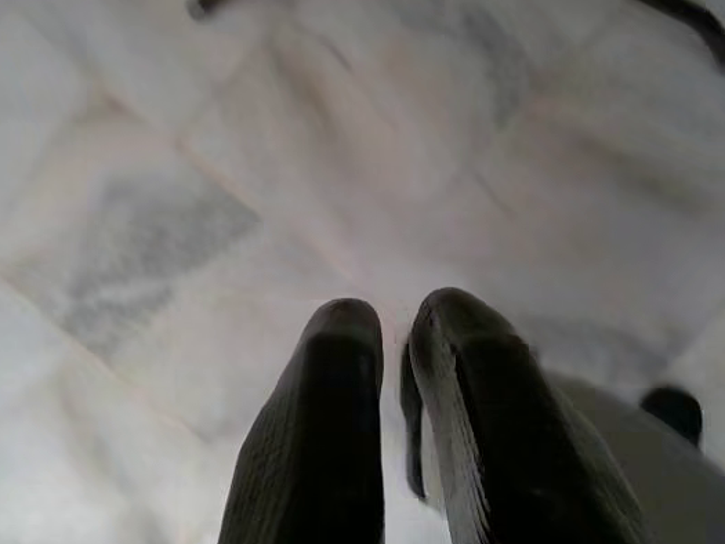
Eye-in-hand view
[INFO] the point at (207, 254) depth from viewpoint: 65.6 cm
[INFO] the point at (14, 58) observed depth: 82.1 cm
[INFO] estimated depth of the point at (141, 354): 65.5 cm
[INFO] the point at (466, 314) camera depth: 8.2 cm
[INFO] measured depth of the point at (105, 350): 65.7 cm
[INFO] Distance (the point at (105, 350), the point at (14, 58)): 48.5 cm
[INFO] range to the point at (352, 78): 66.1 cm
